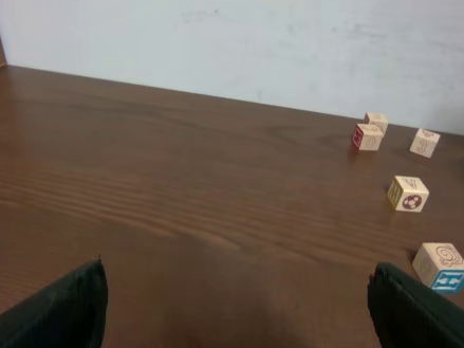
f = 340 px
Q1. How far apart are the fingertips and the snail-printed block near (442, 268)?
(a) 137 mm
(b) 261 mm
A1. (b)

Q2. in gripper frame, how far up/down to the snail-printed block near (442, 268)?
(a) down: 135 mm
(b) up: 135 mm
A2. (a)

